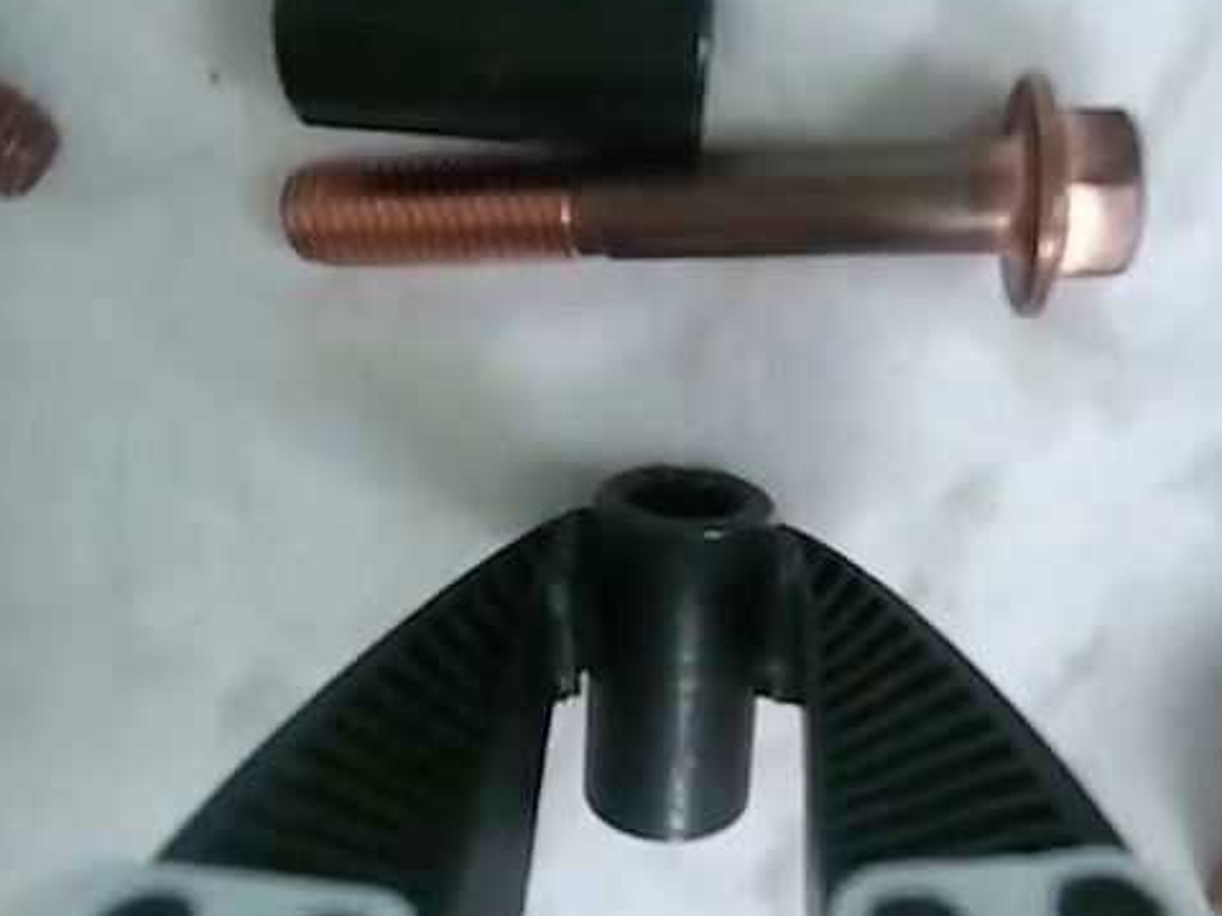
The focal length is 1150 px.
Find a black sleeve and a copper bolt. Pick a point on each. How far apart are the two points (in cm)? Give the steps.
Black sleeve: pixel (679, 659), depth ≈ 11.5 cm
Copper bolt: pixel (707, 210), depth ≈ 10.2 cm
Gap in the image plane ≈ 4.3 cm
Depth gap = 11.5 − 10.2 = 1.3 cm
Distance = √(gap in the image plane² + depth gap²) = √(4.3² + 1.3²) = 4.5 cm
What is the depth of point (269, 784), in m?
0.09
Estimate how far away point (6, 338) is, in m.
0.12
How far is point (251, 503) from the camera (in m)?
0.13
